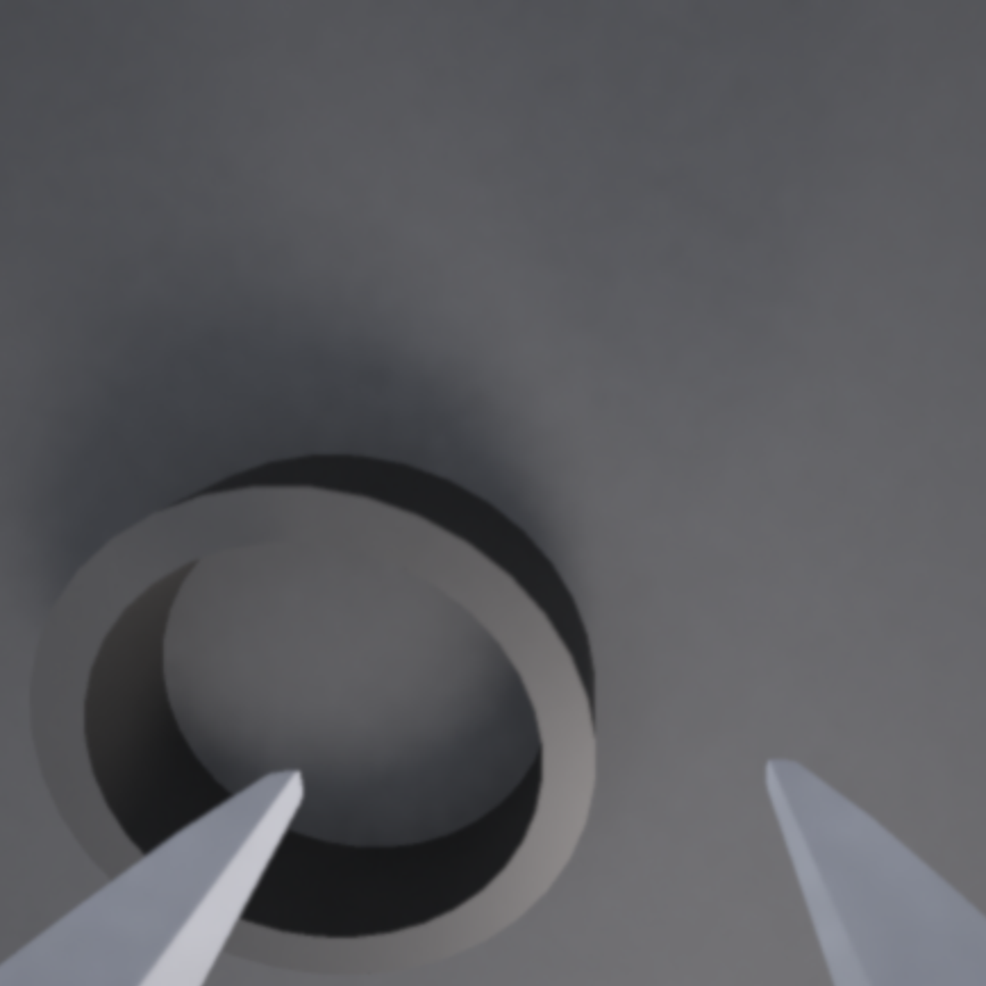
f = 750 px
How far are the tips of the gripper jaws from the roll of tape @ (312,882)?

approximately 7.1 centimetres

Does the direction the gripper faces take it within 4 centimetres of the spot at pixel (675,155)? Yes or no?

no

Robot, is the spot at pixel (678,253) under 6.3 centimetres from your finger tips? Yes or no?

no

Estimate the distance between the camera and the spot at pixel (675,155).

approximately 11.8 centimetres

